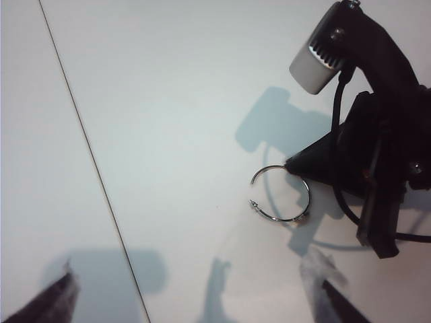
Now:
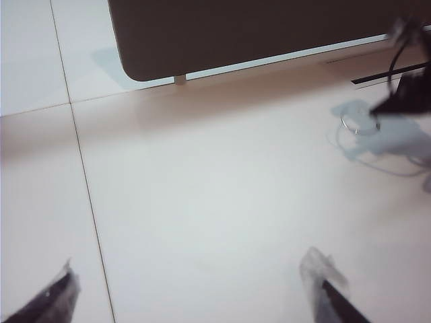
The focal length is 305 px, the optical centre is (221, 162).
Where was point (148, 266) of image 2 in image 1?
[125, 100]
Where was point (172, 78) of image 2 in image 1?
out of view
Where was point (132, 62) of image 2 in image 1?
out of view
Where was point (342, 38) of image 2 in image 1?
out of view
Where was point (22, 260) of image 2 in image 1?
out of view
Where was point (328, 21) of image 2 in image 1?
out of view
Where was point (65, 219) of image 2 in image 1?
[21, 49]
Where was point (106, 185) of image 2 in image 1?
[66, 11]
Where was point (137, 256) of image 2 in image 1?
[111, 90]
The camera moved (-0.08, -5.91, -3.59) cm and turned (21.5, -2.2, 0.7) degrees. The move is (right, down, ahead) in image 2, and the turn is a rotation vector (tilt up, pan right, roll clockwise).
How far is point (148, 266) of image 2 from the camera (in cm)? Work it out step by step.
Same point in image 1: (125, 100)
Lens distortion: small
With the camera's turn undone = (125, 100) rotated by (-21.5, 2.2, -0.7) degrees = (138, 217)
Disparity in y = 217 - 266 = -49 px
Pixels from centre = 217 - 162 = 55 px
Depth = (focal length × move down - pixels from centre × move ahead) / disparity = (305 × (-5.91) - 55 × (-3.59)) / (-49) = (-1802.55 - (-197.45)) / (-49) = -1605.1 / (-49) = 32.8 cm
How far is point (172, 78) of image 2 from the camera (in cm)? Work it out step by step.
Same point in image 1: out of view, so can't triangulate
Depth by eye ≈ 60.9 cm
